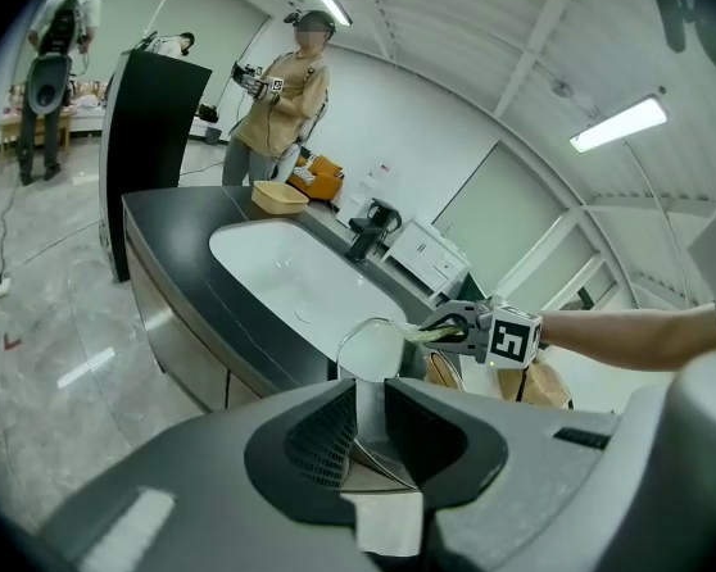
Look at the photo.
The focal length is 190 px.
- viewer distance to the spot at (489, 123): 2.054 meters.
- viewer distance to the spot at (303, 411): 0.071 meters.
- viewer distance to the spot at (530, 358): 0.205 meters.
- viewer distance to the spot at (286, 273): 0.540 meters.
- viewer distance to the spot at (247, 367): 0.205 meters.
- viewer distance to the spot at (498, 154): 2.215 meters.
